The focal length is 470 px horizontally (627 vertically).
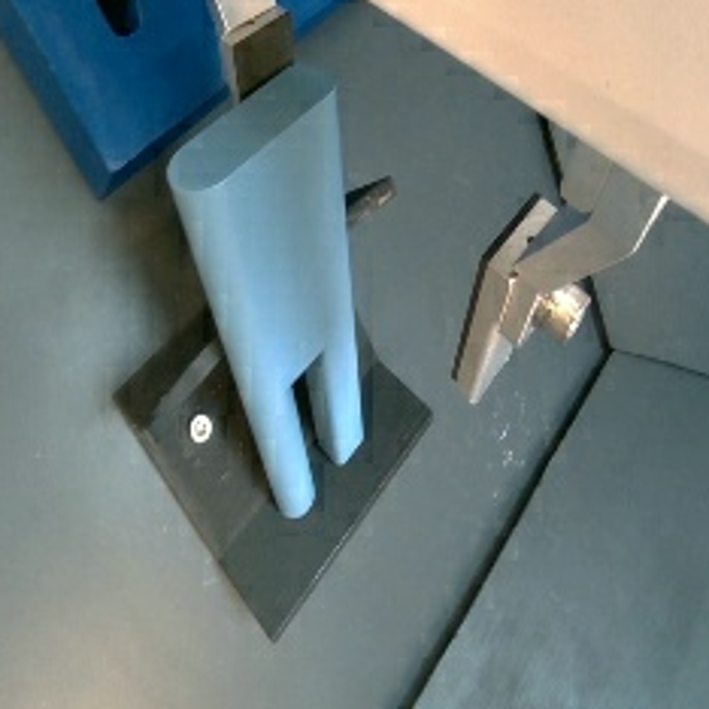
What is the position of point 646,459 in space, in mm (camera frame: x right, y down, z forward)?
(230, 62, 378)

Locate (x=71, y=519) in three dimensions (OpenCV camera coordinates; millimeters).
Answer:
(-121, 53, 197)

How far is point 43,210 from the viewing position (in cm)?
18.7

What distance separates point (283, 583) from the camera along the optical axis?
22.2 cm

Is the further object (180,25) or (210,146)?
(180,25)

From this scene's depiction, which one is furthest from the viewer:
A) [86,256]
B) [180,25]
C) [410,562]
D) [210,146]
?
[410,562]

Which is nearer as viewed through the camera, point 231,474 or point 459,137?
point 231,474

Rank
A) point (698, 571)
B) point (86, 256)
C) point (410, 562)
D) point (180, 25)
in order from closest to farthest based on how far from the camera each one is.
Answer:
point (180, 25) → point (86, 256) → point (410, 562) → point (698, 571)

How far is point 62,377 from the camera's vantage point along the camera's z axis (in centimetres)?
19.3

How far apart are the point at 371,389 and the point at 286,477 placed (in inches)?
2.97

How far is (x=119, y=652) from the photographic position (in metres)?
0.21

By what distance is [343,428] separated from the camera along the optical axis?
22.9 centimetres

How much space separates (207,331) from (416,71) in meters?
0.20

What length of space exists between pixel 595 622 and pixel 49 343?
13.73 inches

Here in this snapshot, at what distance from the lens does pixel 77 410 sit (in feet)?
0.65

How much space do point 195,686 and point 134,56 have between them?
212 mm

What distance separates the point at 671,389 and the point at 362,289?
29.7cm

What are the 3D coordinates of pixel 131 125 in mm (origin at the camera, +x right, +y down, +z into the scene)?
(-78, -60, 160)

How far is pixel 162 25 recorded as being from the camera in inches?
6.48

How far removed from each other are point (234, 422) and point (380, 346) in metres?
0.10

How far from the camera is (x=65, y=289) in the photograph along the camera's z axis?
0.19 meters

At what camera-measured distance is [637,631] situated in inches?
12.82

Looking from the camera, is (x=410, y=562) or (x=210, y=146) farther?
(x=410, y=562)
